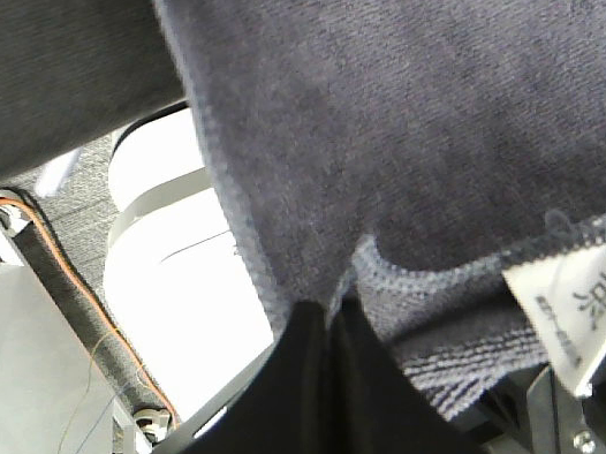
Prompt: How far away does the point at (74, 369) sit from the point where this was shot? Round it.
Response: about 105 centimetres

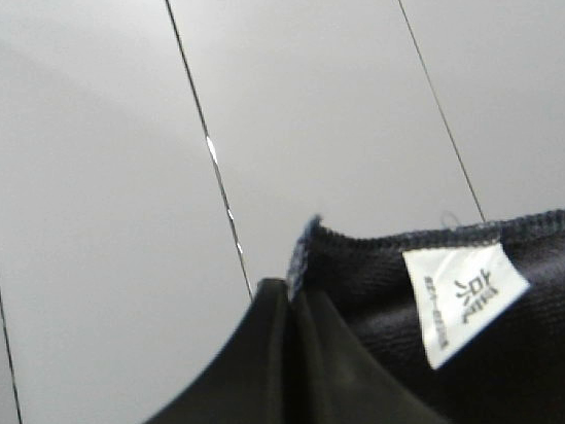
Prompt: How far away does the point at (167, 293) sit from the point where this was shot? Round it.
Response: about 81 centimetres

